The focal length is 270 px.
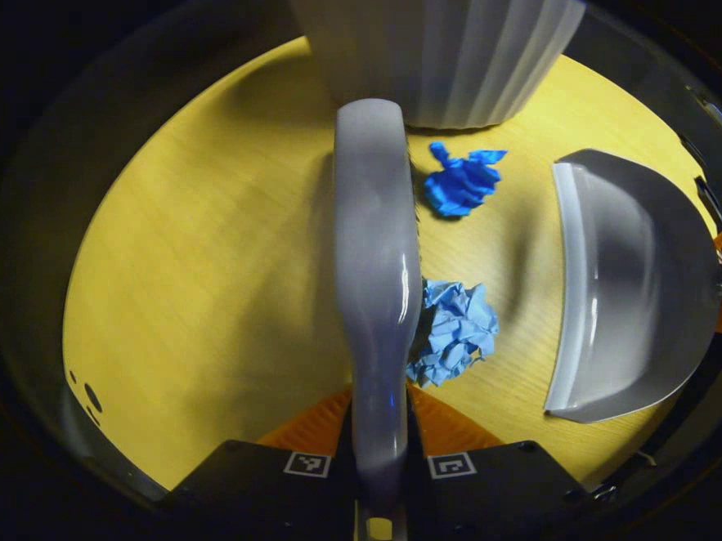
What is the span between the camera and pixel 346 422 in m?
0.093

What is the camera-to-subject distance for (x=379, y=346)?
79 millimetres

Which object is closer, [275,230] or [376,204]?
[376,204]

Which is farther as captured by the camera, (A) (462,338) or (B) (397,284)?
(A) (462,338)

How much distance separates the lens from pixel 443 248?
15.4 centimetres

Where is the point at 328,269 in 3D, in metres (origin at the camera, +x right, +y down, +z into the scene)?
(-0.020, -0.001, 0.160)

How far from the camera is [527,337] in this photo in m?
0.136

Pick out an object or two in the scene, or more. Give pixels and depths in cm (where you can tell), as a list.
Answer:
- yellow desktop (203, 257): 17.2 cm
- grey dustpan (636, 283)
- broom (374, 283): 8.1 cm
- pale blue crumpled paper (455, 332): 12.3 cm
- darker blue scrap (463, 184)
- white ribbed garbage bin (432, 46)

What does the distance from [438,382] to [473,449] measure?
0.206 feet

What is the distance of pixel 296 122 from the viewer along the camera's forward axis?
0.190 metres

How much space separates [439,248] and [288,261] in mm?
96

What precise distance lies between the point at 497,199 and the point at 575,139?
0.149 m

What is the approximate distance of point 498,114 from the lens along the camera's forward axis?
0.473 ft

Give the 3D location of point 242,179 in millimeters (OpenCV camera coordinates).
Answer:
(-96, -82, 182)

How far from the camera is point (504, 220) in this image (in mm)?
153

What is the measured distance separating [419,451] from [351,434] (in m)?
0.028

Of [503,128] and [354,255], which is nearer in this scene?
[354,255]

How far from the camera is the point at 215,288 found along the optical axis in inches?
6.54
